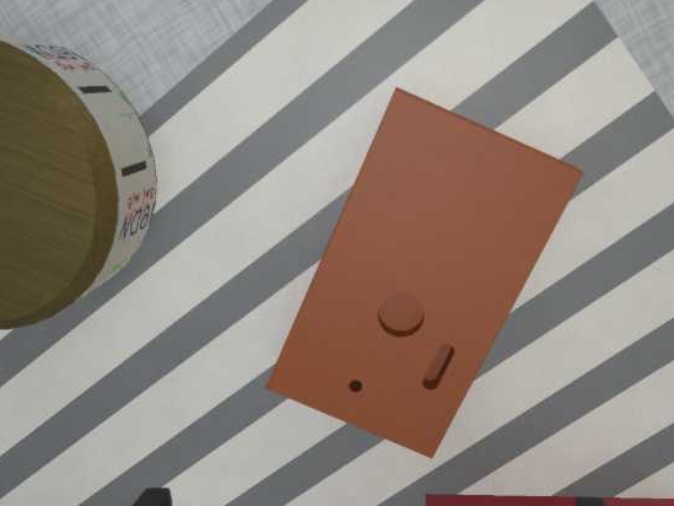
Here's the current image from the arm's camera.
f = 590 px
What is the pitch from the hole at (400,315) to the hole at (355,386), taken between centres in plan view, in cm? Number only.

3

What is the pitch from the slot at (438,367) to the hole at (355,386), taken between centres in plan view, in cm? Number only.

3

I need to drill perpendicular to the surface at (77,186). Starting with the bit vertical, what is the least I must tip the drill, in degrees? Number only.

0

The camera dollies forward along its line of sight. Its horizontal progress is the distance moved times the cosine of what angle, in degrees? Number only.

72

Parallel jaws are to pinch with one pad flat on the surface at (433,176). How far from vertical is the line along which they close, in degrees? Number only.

0

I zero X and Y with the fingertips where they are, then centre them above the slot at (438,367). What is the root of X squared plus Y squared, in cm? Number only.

2

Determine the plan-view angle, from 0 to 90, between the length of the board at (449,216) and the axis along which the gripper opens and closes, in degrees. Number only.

67

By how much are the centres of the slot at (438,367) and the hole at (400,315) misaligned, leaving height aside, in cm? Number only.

2

